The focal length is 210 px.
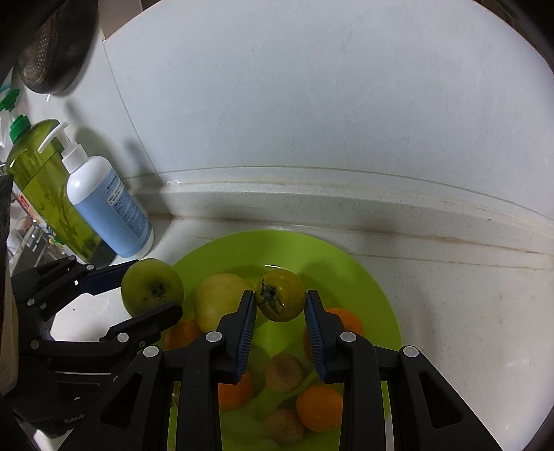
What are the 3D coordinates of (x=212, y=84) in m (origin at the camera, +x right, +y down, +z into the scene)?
(-0.055, -0.124, 0.132)

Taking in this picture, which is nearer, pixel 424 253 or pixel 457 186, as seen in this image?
pixel 457 186

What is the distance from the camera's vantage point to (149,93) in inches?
5.43

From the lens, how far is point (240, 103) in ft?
0.47

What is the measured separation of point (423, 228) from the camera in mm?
188

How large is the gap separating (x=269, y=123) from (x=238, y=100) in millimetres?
33

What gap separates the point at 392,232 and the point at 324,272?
9.3 centimetres

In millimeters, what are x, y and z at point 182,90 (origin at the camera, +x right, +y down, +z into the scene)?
(-85, -128, 137)

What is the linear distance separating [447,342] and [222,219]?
272 millimetres

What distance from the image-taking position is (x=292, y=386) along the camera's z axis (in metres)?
0.11

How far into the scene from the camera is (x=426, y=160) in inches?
5.72

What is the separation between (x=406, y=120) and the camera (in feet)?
0.41

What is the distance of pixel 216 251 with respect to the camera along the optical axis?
0.641 ft

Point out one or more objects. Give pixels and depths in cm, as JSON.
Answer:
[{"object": "small yellow-green tomato", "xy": [282, 295], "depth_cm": 10.7}]

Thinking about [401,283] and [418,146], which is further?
[401,283]

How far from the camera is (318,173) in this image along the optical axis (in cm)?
18.8

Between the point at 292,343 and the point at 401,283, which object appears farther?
the point at 401,283

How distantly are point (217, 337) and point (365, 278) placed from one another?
0.12m
